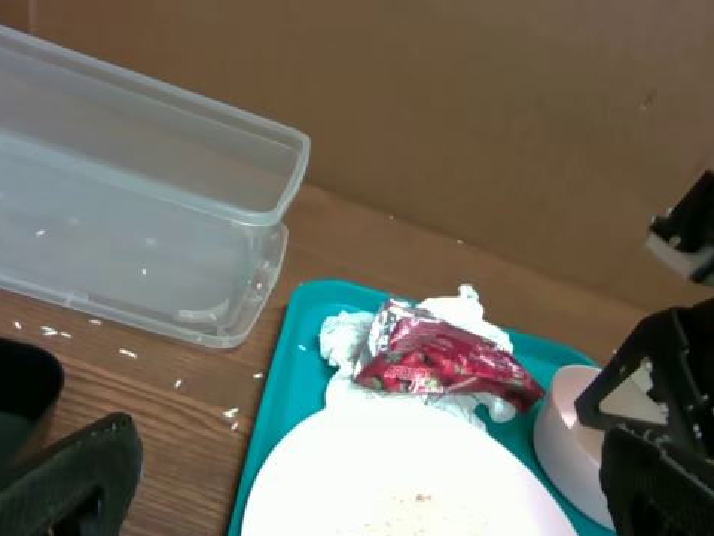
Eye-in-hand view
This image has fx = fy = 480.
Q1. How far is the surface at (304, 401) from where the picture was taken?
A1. about 31.2 centimeters

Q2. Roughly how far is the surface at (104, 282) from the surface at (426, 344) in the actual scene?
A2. about 22.2 centimeters

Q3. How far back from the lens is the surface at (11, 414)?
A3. about 24.4 centimeters

